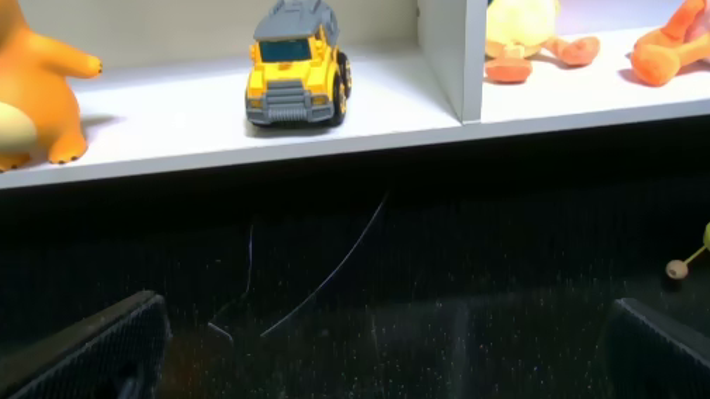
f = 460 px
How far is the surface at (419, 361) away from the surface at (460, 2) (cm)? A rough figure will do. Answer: Close to 21 cm.
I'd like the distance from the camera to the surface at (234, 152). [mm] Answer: The camera is 294 mm from the surface at (234, 152).
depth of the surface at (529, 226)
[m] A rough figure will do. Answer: That's 0.35 m.
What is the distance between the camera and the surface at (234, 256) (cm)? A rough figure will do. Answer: 35 cm or so.
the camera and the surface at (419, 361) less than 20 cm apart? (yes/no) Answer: No
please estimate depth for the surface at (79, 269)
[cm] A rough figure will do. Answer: The camera is 36 cm from the surface at (79, 269).
